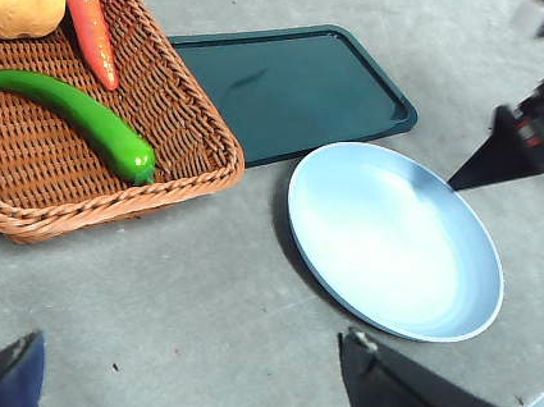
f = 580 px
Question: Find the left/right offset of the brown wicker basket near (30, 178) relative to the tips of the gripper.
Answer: That's 4.6 inches left.

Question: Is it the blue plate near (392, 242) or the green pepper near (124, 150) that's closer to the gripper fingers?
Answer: closer: the green pepper

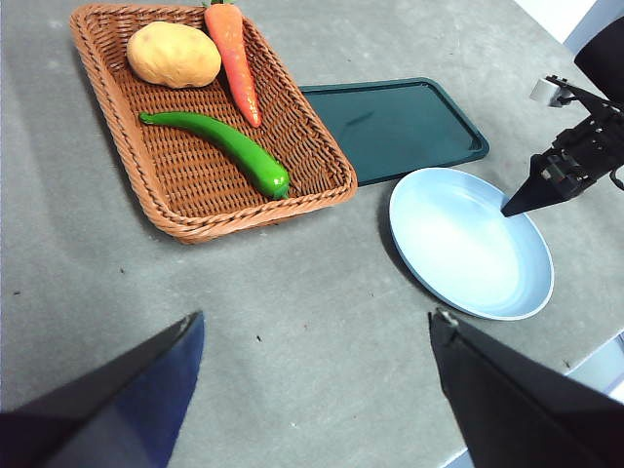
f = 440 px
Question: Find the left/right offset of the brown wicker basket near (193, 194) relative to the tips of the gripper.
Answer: That's 4.6 inches left.

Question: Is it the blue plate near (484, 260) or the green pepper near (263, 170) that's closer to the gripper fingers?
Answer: closer: the green pepper

